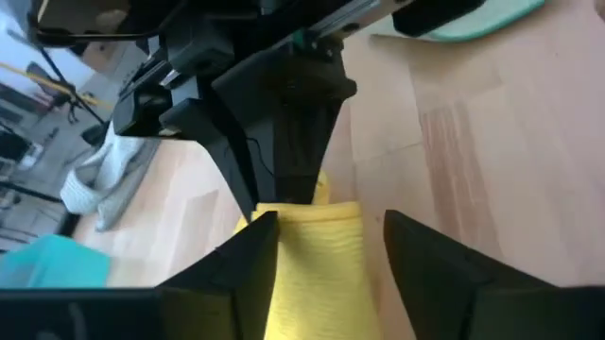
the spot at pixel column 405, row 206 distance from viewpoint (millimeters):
169
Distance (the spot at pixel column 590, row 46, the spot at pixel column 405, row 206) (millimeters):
118
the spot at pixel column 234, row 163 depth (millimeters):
129
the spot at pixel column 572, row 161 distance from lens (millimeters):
132
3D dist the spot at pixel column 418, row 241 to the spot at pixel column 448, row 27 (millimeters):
171
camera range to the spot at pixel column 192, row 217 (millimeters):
292
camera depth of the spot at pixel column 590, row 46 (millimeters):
148
